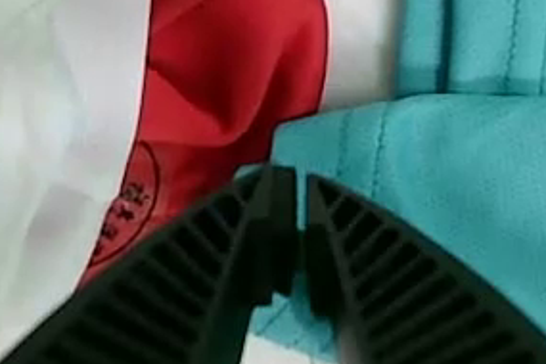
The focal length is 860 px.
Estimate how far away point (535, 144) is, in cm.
17.0
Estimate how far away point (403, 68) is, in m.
0.174
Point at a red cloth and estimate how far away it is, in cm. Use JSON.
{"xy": [236, 14], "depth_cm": 15.4}
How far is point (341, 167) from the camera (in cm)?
16.8
